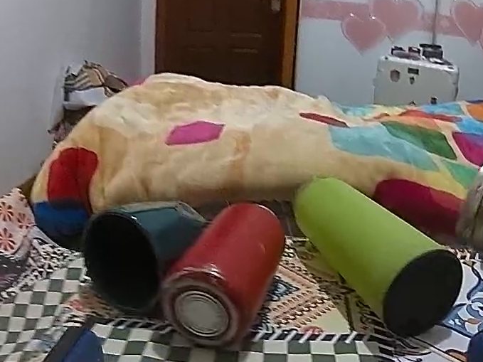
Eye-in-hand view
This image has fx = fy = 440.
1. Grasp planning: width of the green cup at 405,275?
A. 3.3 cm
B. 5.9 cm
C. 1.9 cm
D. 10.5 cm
B. 5.9 cm
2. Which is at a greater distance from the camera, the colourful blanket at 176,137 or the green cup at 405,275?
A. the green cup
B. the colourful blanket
B. the colourful blanket
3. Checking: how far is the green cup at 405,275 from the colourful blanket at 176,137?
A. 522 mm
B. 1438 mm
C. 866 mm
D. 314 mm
A. 522 mm
